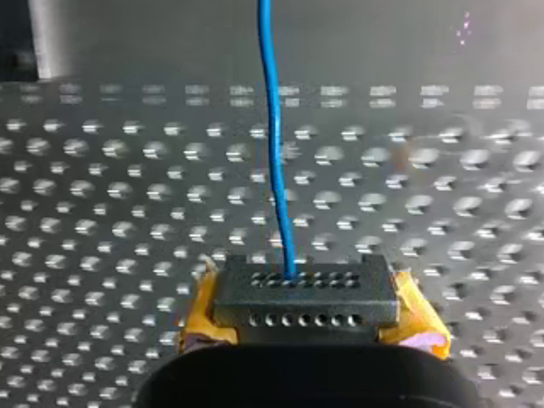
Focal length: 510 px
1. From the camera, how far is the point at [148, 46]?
It's about 22.3 centimeters away.
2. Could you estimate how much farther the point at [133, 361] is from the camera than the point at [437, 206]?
The point at [133, 361] is 6.5 centimeters farther back.
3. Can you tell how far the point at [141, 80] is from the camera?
The depth is 22.9 centimeters.
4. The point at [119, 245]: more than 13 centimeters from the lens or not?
yes
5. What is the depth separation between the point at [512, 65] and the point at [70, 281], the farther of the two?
by 8.2 centimeters
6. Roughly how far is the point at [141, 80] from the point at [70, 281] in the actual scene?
Roughly 11.5 centimeters.
